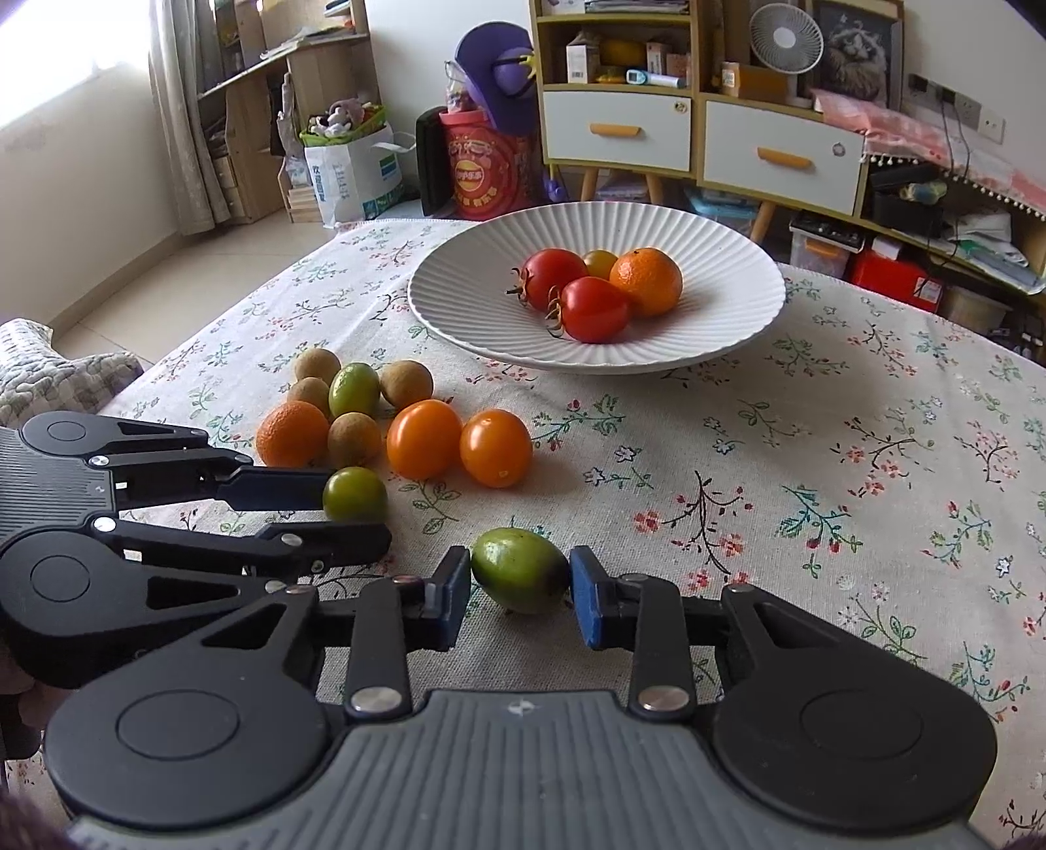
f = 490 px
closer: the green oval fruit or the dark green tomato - the green oval fruit
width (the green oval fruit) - 31 millimetres
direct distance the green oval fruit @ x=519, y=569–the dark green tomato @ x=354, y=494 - 78 millimetres
